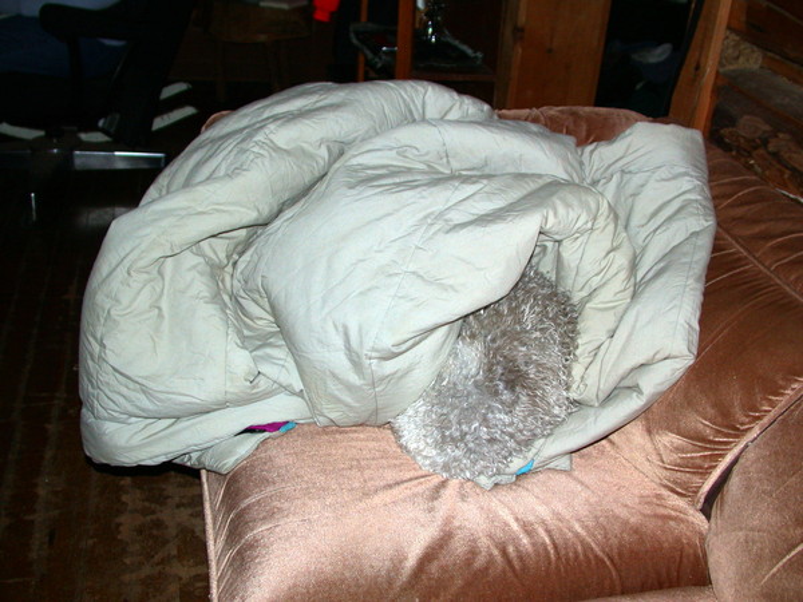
Q1. Compute the depth of the quilted blanket at (380, 269) in camera coordinates. [m] Round it.
A1. Depth: 1.6m.

Q2. Could you tell me how far apart the point at (371, 436) and the quilted blanket at (380, 269) really are, in m? Round it.
A2. Close to 0.3m.

Q3. Please verify whether the lens is less than 3m from the point at (371, 436). Yes or no?
A3. Yes

Q4. Estimate depth: the point at (245, 345). [m] Round it.
A4. It's about 1.8m away.

Q5. How far from the point at (661, 327) is the point at (245, 345), in m? Round it.
A5. Roughly 0.6m in a straight line.

Q6. Camera-to-point at (661, 327) range, in m? Round it.
A6. I'd estimate 1.7m.

